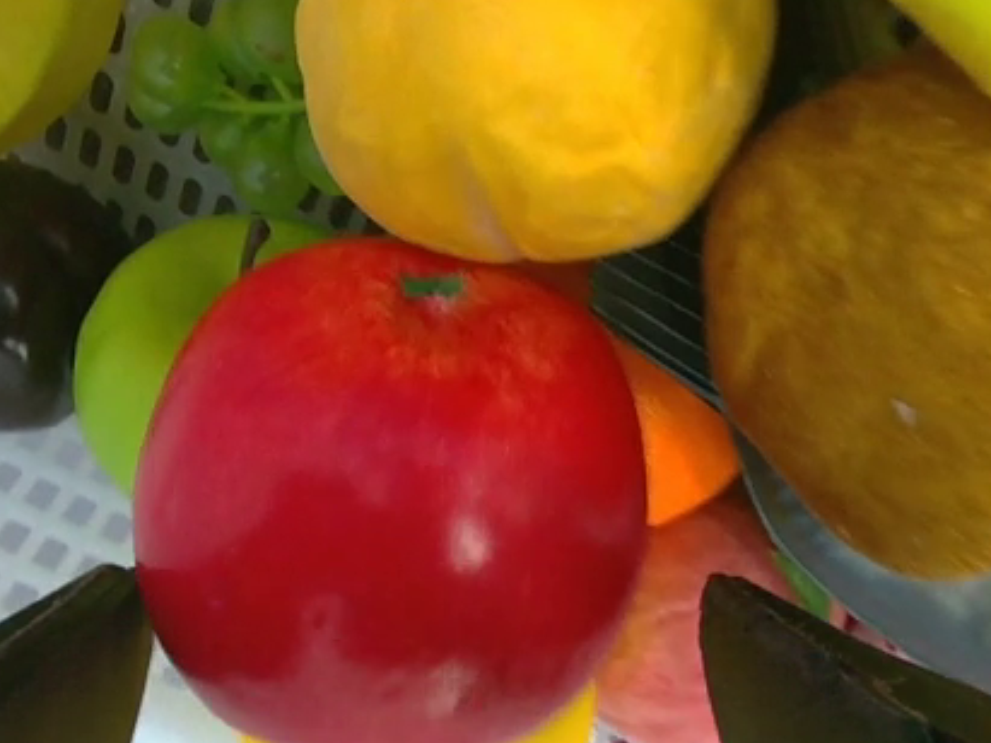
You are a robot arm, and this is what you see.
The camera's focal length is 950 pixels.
- How much further along its pointing direction must the tool tip go to reach the level of the fuzzy yellow-brown round fruit at pixel (536, 61)?
- 1.7 cm
- how much do we shift the wrist sideways to center the fingers on the red fruit at pixel (391, 490)
- 0.3 cm to the left
- Would the gripper have to move left or right to meet the fuzzy yellow-brown round fruit at pixel (536, 61)?
- Right
